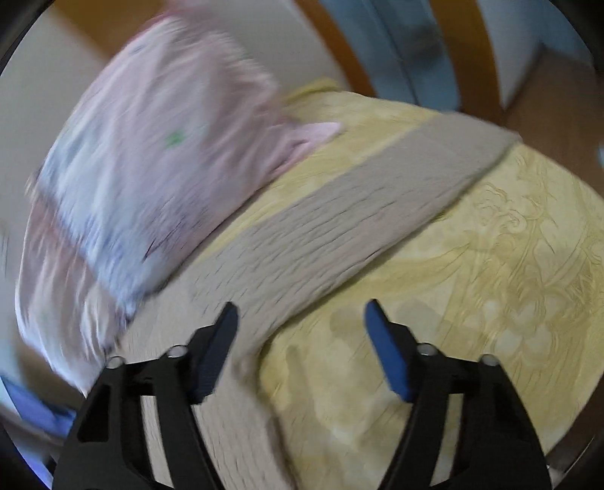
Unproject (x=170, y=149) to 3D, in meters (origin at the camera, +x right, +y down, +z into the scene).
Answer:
(-0.157, -0.115, 0.229)

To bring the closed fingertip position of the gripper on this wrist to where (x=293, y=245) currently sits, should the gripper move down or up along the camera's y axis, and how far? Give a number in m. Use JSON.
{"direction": "up", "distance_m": 0.037}

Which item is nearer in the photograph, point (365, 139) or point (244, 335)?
point (244, 335)

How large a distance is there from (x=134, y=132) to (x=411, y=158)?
316 mm

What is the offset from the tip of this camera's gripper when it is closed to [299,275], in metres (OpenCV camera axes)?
(-0.002, -0.014, 0.042)

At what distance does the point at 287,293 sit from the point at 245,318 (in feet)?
0.140

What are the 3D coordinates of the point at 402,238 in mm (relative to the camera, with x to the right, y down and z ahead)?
(67, -4, 143)

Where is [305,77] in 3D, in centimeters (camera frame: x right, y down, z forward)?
(0.9, -36.4, 40.7)

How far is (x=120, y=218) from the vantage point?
24.5cm

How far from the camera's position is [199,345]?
0.077 m

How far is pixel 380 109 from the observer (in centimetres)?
23.7

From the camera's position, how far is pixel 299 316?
159 millimetres

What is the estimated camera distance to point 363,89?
47.4cm

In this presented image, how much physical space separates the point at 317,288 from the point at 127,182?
10.64 inches

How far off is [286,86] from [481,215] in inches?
17.77

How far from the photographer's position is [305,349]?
0.142m

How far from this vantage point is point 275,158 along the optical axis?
283mm

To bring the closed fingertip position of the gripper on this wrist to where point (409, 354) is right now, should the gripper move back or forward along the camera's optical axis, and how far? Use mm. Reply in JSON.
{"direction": "back", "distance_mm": 58}

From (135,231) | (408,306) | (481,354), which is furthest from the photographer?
(135,231)

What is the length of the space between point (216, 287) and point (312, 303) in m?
0.116

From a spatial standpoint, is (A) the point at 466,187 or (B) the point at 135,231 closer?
(A) the point at 466,187

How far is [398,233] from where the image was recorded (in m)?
0.145

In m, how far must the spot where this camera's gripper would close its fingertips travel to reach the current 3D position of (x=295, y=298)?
0.033

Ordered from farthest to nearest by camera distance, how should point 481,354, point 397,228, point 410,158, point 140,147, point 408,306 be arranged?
point 140,147
point 410,158
point 397,228
point 408,306
point 481,354

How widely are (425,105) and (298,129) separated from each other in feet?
3.697

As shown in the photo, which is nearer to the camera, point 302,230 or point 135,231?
point 302,230

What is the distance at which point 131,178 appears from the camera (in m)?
0.229
